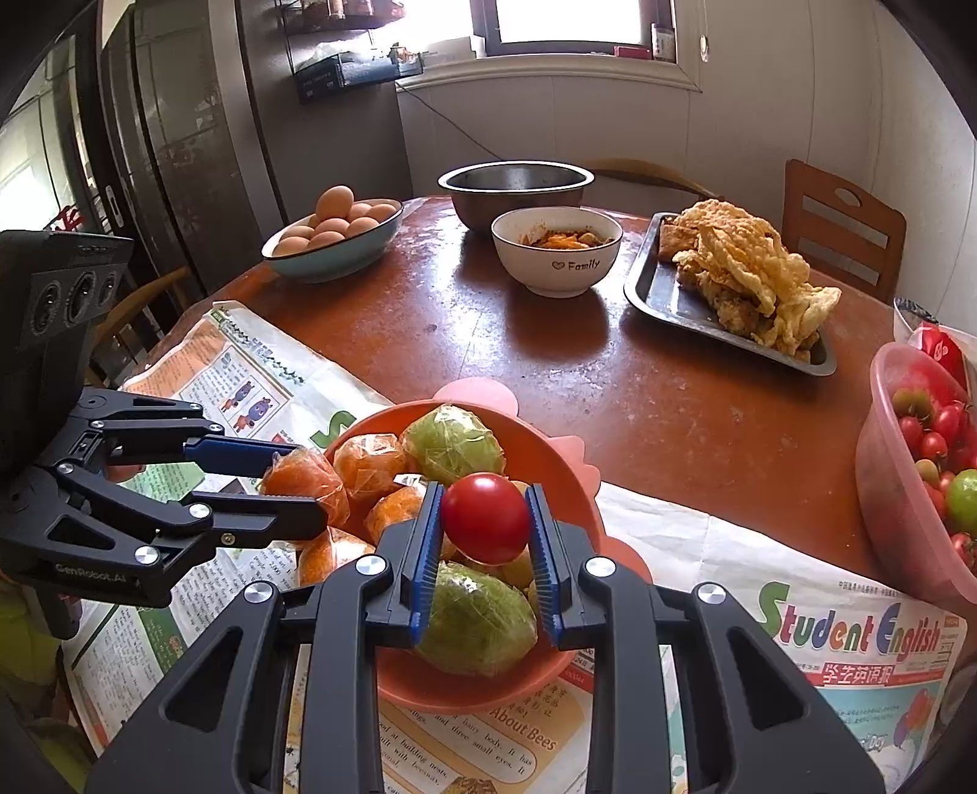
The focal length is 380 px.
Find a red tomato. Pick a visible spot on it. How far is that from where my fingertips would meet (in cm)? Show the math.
Where the fingertips would meet: at (487, 506), depth ≈ 12.9 cm
Red tomato: at (486, 519), depth ≈ 10.4 cm
Ahead = object depth - fingertip depth = 10.4 - 12.9 = -2.5 cm
Right of the fingertips ≈ 0.0 cm
Down from the fingertips ≈ -0.3 cm
Distance = √(ahead² + right² + down²) = √((-2.5)² + 0.0² + (-0.3)²) = 2.5 cm
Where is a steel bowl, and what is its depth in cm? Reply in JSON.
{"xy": [483, 191], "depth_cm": 34.4}
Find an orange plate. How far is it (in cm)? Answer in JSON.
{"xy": [408, 682], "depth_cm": 11.5}
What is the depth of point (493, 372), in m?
0.260
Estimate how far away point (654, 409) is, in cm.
22.3
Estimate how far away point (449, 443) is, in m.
0.166
